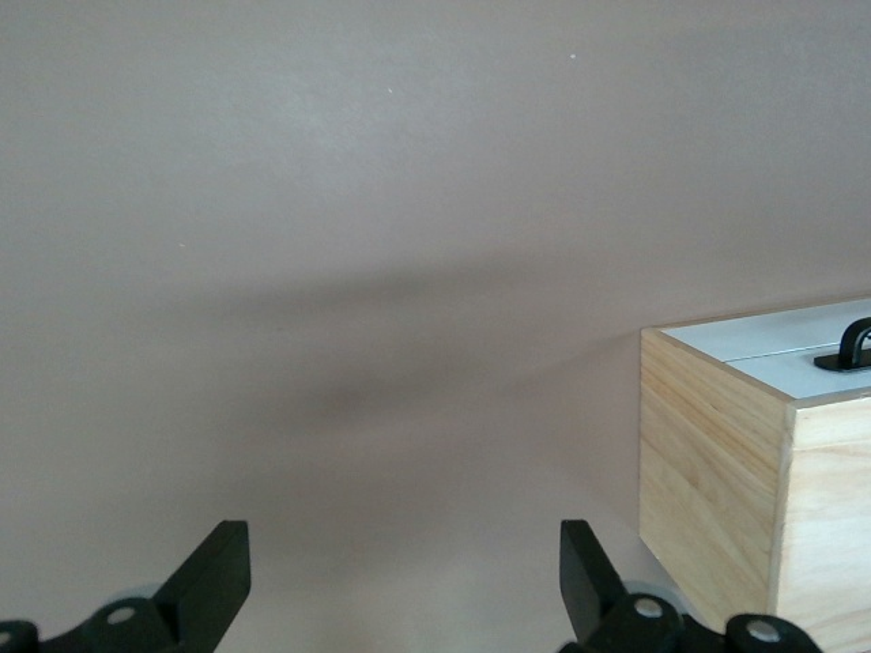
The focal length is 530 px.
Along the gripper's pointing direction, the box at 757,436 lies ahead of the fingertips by 23 cm.
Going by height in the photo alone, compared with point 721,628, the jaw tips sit higher.
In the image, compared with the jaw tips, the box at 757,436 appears higher.
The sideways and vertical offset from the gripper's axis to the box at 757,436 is 25 cm right and 4 cm down.
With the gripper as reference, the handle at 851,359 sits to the right.
